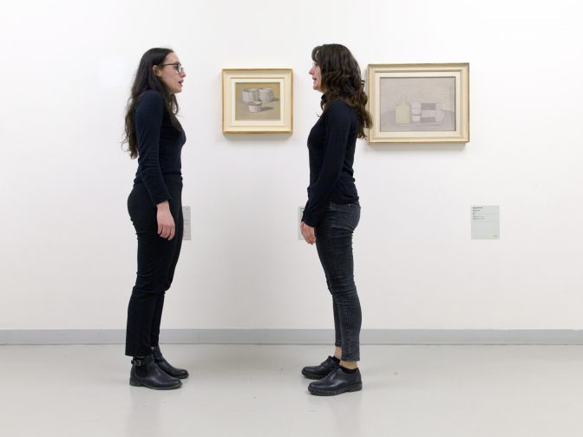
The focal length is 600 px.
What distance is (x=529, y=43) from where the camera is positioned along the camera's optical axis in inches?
124

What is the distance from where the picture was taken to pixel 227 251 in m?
3.19

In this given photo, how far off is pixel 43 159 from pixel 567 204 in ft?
9.17

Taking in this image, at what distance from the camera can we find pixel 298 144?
316 centimetres

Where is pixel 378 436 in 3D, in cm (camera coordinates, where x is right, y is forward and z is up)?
(29, 197, -71)

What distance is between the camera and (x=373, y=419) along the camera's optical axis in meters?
2.12

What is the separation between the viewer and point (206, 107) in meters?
3.15

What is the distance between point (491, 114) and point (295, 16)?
45.3 inches

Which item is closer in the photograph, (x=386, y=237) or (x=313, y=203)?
(x=313, y=203)

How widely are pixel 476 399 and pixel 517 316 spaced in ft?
3.28

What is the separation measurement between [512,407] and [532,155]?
1.46 metres

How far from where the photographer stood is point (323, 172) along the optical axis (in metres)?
2.33

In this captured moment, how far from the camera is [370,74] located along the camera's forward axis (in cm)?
310

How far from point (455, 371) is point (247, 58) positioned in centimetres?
186

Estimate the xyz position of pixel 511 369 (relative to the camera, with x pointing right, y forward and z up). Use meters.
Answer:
(0.99, 2.73, -0.68)

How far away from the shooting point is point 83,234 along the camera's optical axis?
3.18 meters

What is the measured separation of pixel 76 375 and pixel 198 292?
2.54 feet

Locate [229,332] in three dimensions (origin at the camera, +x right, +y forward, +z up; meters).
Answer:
(-0.33, 3.18, -0.61)

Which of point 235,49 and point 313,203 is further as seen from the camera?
point 235,49

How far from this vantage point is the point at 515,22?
3.14 m

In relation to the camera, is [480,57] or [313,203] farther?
[480,57]
